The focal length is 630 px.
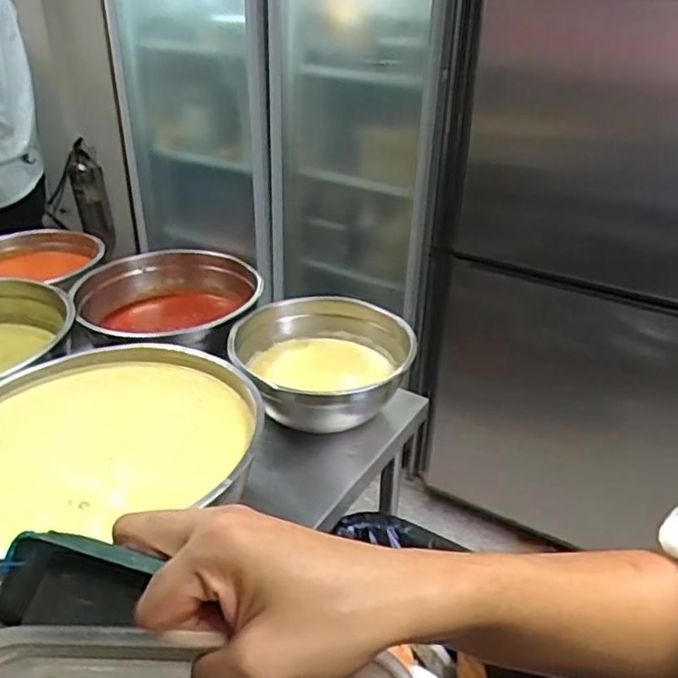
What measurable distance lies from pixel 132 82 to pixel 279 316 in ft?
4.763

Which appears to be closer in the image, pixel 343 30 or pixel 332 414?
pixel 332 414

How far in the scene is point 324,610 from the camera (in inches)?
10.99

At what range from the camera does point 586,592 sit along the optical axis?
352 mm

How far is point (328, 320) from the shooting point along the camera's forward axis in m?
1.142

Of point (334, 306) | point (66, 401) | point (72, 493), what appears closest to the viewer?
point (72, 493)

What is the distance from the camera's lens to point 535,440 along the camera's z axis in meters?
1.723

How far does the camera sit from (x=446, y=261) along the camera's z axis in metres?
1.555

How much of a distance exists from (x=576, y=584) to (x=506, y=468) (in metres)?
1.490

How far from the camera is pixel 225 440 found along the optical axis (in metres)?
0.817

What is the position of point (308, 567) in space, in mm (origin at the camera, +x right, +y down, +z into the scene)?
(-14, 103, 288)

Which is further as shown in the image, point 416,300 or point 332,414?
point 416,300

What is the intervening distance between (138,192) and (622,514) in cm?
189.2

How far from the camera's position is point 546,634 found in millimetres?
330

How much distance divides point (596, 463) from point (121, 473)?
1.352 meters

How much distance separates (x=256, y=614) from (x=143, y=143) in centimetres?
207.2

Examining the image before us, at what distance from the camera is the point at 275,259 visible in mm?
2098

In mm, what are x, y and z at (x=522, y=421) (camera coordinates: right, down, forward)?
(495, 221, 1708)

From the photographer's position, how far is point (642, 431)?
160.9 cm

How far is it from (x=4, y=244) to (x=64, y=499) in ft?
2.906

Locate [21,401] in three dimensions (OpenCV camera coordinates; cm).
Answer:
(-42.3, 8.3, 84.8)

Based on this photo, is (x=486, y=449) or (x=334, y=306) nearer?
(x=334, y=306)

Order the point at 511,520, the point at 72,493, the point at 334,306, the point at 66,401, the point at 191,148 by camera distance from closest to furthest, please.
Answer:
the point at 72,493, the point at 66,401, the point at 334,306, the point at 511,520, the point at 191,148
